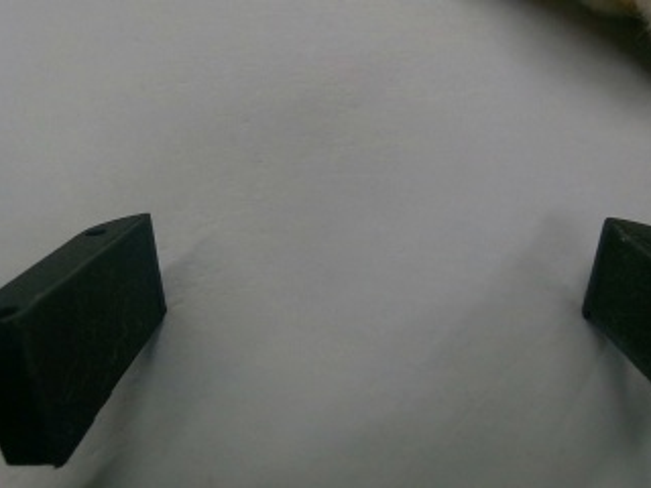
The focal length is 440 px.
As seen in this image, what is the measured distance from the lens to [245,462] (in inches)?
3.38

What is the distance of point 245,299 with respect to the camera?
0.326ft

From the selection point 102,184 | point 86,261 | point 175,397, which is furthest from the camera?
point 102,184

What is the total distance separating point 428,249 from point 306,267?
0.029m

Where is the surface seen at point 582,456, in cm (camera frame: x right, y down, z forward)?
(5.1, 4.2, 8.5)

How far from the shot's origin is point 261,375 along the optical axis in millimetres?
93

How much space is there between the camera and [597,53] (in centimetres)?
12.7

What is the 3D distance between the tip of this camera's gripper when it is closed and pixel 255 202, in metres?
0.028

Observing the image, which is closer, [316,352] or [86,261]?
[86,261]

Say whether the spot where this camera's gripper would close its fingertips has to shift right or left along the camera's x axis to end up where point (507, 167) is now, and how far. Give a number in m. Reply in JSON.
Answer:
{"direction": "right", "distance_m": 0.037}

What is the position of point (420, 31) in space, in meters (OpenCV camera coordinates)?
(0.029, -0.064, 0.132)

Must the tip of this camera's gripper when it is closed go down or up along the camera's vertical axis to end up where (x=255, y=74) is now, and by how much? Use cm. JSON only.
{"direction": "up", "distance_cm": 4.4}

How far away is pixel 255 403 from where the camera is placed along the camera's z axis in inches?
3.56

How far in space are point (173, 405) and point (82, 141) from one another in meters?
0.073

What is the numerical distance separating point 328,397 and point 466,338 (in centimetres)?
3.2

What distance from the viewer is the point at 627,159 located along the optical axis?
11.3 centimetres

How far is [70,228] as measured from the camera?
10.7cm

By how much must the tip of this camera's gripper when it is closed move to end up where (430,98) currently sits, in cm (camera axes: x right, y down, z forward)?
(1.9, -3.6, 1.4)

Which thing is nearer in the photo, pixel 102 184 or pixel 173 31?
pixel 102 184

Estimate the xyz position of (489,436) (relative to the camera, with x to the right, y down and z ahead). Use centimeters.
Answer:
(3.3, 3.9, 8.7)

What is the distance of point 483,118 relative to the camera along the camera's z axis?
119 mm

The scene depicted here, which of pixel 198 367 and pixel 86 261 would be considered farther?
pixel 198 367

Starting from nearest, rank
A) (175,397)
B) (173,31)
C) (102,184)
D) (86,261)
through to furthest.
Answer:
1. (86,261)
2. (175,397)
3. (102,184)
4. (173,31)

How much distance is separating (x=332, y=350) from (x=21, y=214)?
0.082 metres

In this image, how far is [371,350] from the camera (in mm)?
94

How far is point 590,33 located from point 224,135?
0.376 ft

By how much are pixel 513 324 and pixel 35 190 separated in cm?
11.8
